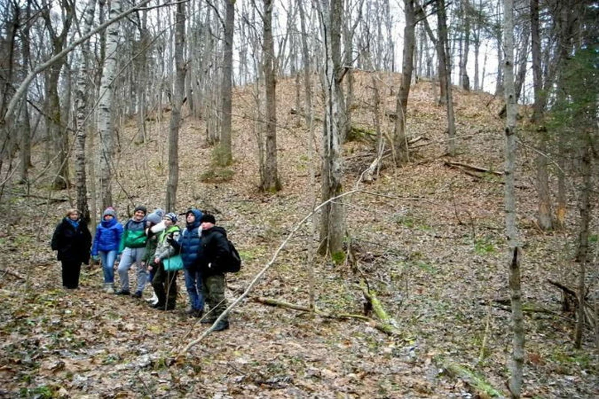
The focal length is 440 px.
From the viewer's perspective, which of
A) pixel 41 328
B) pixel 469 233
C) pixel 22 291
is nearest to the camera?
pixel 41 328

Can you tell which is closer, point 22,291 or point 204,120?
point 22,291

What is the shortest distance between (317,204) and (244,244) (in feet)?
7.23

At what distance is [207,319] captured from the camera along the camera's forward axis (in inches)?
271

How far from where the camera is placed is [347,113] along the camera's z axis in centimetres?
1991

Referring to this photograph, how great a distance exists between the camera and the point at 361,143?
20.7 metres

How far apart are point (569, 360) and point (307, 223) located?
7.85m

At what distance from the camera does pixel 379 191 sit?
54.0ft

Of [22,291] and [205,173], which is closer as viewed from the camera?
[22,291]

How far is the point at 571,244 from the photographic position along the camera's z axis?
12242 millimetres

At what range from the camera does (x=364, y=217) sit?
1424cm

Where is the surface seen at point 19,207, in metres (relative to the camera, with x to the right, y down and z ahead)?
(-9.40, 0.28, 14.83)

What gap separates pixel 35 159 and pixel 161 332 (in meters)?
24.6

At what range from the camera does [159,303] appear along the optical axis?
747cm

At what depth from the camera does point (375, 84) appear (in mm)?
11984

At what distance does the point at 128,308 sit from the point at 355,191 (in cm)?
410

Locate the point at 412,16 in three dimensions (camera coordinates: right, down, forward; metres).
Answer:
(4.51, -7.33, 17.72)

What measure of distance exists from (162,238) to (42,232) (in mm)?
6746

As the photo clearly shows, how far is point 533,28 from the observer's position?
14.2 m

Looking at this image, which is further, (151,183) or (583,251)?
(151,183)

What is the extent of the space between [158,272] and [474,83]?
41.9m

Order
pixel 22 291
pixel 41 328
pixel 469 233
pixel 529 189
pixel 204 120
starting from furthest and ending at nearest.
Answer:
pixel 204 120, pixel 529 189, pixel 469 233, pixel 22 291, pixel 41 328

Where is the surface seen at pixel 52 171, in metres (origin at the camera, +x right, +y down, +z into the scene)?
(-11.69, -1.35, 20.97)
